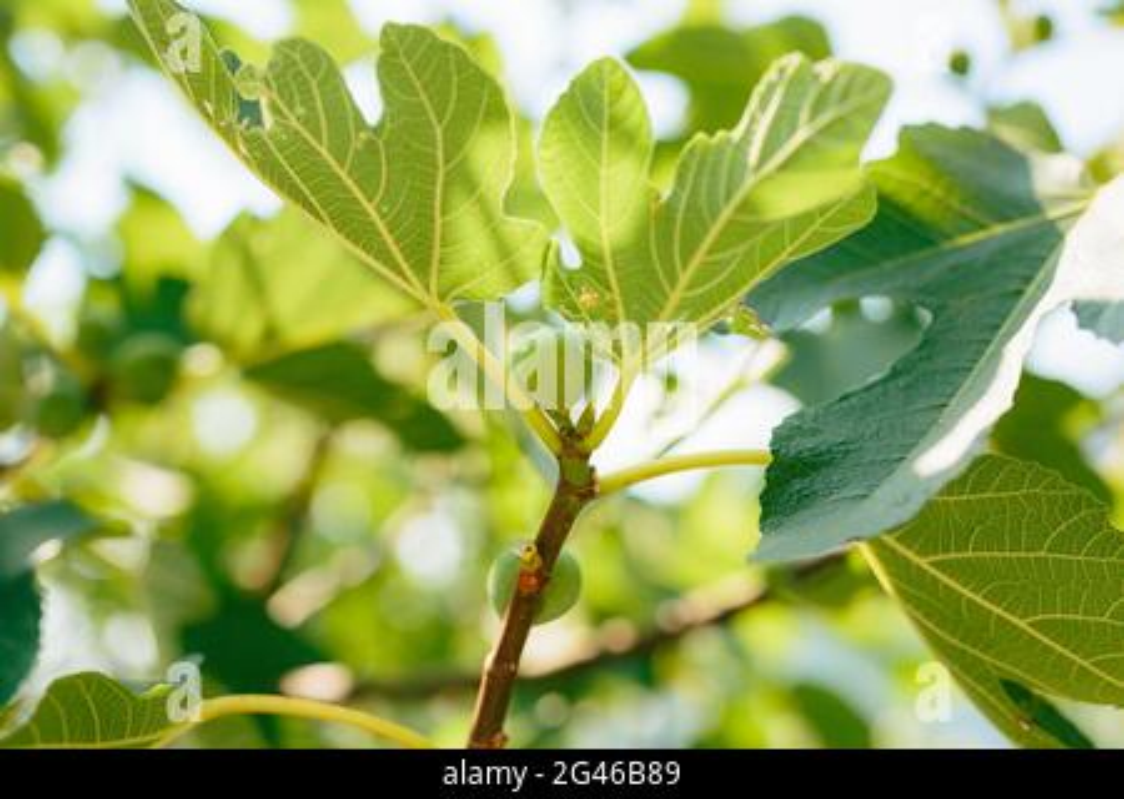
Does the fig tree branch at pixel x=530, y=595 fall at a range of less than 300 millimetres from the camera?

No

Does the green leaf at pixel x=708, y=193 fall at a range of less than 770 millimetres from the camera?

Yes

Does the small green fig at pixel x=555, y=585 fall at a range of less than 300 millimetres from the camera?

No

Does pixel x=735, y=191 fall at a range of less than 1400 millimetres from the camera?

Yes

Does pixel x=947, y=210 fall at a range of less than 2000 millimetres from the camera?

Yes

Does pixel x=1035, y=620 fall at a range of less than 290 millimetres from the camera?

No

